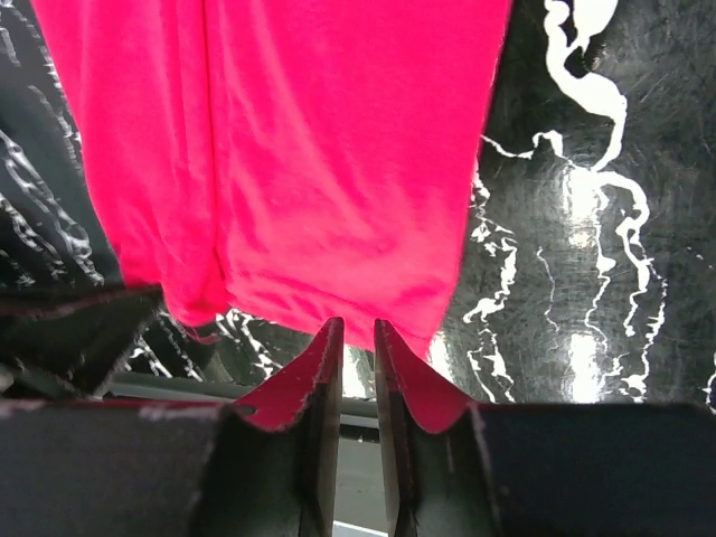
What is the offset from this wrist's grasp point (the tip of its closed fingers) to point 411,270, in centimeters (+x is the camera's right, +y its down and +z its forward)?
(2.6, -2.1, 6.7)

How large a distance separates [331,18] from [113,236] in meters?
0.192

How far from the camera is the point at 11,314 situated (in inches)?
8.73

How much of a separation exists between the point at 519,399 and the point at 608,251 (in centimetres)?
10.3

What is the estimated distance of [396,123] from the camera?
182 mm

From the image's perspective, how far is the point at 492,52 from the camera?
0.158 m

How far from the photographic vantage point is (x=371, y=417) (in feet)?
1.017

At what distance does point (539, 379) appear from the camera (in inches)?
9.15

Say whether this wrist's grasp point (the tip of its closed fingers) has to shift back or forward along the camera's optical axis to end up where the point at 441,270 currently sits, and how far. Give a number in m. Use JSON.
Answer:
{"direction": "forward", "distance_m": 0.063}

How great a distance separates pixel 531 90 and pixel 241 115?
128 mm

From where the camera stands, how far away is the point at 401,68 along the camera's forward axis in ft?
0.561

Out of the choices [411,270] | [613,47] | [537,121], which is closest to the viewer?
[613,47]

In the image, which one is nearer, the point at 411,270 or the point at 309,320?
the point at 411,270

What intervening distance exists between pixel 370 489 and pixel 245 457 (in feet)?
1.122

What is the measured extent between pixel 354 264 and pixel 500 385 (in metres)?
0.107

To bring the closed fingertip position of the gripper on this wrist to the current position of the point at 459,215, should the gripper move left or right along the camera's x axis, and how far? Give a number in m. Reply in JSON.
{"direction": "right", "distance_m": 0.045}

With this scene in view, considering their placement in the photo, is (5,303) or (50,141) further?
(50,141)

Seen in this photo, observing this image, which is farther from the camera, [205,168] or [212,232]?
[212,232]

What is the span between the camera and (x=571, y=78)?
0.155 m

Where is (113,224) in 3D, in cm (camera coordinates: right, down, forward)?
(-15.3, -3.0, 26.7)

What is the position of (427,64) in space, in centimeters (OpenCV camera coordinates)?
(2.5, -8.0, 16.7)

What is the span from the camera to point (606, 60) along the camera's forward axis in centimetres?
14.8

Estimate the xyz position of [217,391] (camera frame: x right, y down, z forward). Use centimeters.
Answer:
(-11.8, 9.5, 35.4)

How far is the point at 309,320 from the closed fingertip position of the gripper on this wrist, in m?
0.112

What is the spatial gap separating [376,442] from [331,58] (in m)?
0.251

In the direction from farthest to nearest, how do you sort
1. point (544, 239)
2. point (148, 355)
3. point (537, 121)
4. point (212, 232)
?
1. point (148, 355)
2. point (212, 232)
3. point (544, 239)
4. point (537, 121)

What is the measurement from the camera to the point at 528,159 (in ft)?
0.573
